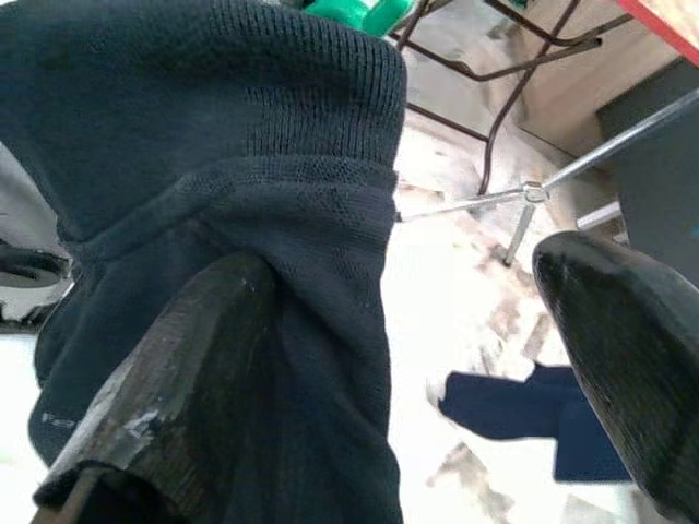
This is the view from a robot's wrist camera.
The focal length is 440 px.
- How far is it from the surface at [81, 100] over to the surface at [646, 354]?
1. 119 millimeters
2. 249 millimeters
- 1
- How far is it from the surface at [287, 352] over to the surface at [125, 299]?
1. 52 millimeters
2. 37 millimeters
3. 74 millimeters
4. 26 millimeters
- 1
- How far is it from the surface at [611, 350] over to the surface at [651, 371], in mm?
- 10 millimeters
- Camera distance of the surface at [646, 354]?
1. 116 millimeters
2. 36 millimeters
3. 20 millimeters
4. 65 millimeters
- 4
- Depth order question: does the surface at [651, 371] come after the surface at [287, 352] going away from the camera?
1. Yes
2. No
- 2
- Camera distance of the surface at [611, 350]?
1. 238 millimeters
2. 74 millimeters
3. 426 millimeters
4. 133 millimeters
- 2
- For this image, determine the depth of the surface at [81, 100].
1. 175 millimeters
2. 568 millimeters
3. 97 millimeters
4. 316 millimeters
- 3
- Please tell me whether the surface at [230, 195] or the surface at [125, 299] is farther from the camera.
1. the surface at [230, 195]
2. the surface at [125, 299]
- 2
